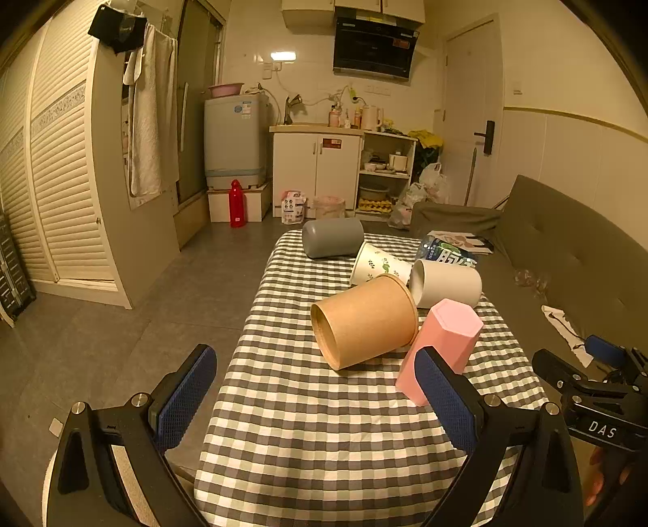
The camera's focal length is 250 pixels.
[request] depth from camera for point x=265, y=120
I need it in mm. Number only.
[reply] 1761
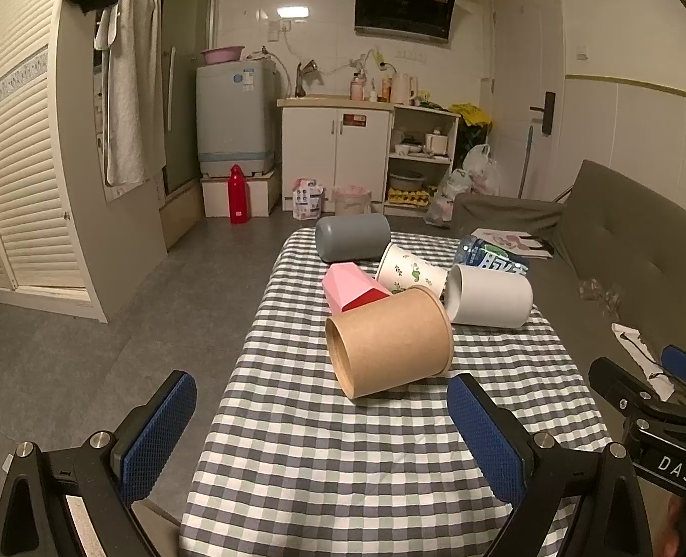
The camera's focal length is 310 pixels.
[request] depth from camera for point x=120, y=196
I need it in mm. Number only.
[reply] 1022
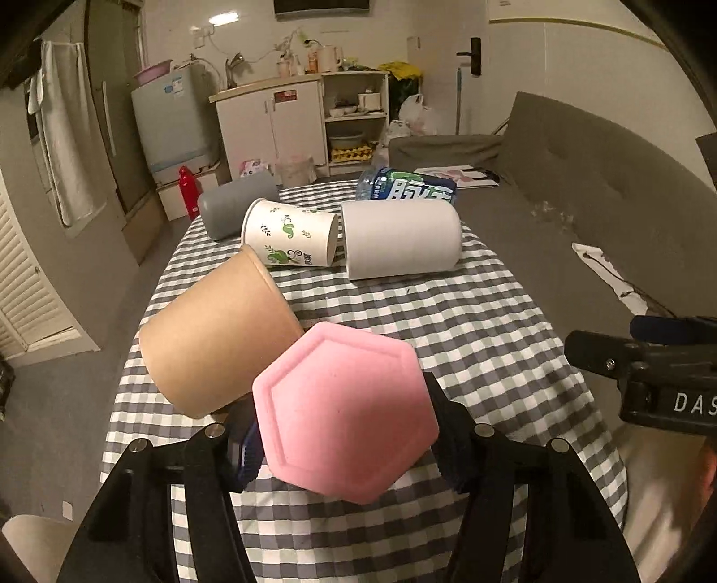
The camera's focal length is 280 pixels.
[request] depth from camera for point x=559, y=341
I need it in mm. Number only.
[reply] 183
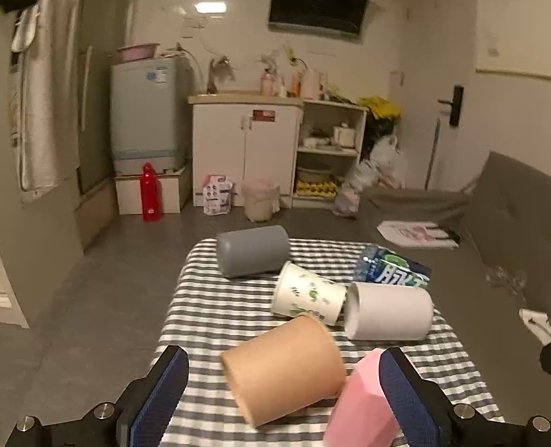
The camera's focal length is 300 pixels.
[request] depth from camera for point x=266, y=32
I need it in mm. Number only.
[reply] 2024
